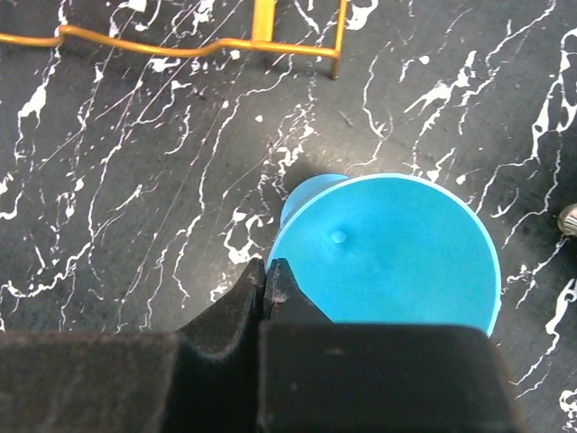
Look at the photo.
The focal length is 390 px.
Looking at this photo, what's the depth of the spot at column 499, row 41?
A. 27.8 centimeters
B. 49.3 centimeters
A
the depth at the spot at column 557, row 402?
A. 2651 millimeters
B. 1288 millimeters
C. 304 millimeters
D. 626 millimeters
C
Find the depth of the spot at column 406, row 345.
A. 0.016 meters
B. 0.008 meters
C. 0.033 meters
C
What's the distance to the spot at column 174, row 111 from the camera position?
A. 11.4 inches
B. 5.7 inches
A
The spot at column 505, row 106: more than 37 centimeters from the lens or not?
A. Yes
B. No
B
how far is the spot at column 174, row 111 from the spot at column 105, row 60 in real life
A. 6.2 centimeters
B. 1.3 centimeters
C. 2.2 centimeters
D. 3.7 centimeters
A
